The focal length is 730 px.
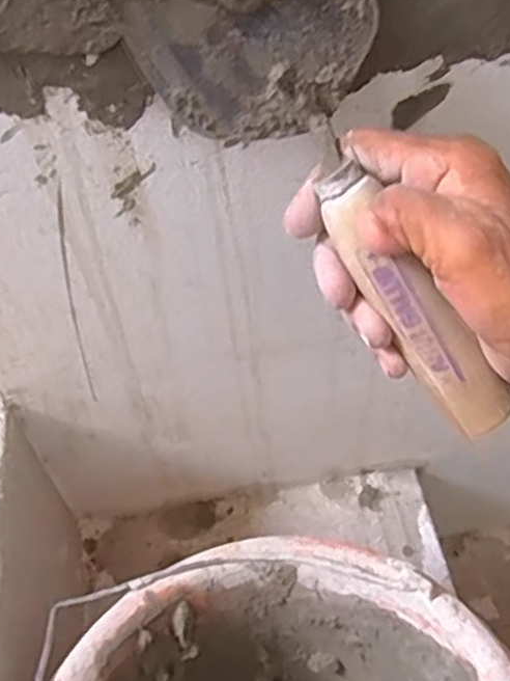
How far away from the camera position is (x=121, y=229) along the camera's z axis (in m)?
0.372

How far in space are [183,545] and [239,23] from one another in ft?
1.353

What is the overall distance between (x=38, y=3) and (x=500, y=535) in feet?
2.145

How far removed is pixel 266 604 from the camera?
42.3 centimetres

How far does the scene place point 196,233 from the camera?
0.382 metres

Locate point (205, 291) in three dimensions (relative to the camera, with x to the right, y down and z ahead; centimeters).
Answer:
(-2.8, -2.8, 41.6)

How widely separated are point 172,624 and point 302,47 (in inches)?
11.92

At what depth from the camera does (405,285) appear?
0.949ft

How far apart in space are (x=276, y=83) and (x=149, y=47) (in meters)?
0.051

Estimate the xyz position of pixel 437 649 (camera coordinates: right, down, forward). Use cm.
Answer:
(9.9, 16.7, 38.5)

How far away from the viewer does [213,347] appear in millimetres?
459

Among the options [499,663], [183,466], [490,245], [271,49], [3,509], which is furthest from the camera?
[183,466]

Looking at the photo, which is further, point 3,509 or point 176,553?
point 176,553

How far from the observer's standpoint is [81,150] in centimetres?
33.5

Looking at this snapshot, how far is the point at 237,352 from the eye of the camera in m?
0.464

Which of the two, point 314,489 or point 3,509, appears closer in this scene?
point 3,509

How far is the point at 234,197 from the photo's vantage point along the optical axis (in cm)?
36.9

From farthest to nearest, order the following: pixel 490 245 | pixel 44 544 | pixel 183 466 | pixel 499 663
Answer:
pixel 183 466
pixel 44 544
pixel 499 663
pixel 490 245

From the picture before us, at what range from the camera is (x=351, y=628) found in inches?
16.63

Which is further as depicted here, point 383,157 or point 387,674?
point 387,674

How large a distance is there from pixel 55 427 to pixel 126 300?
12.7 centimetres

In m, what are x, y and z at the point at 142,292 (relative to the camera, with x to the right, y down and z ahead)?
(-0.062, -0.026, 0.408)

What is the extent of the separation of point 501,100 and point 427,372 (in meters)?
0.141
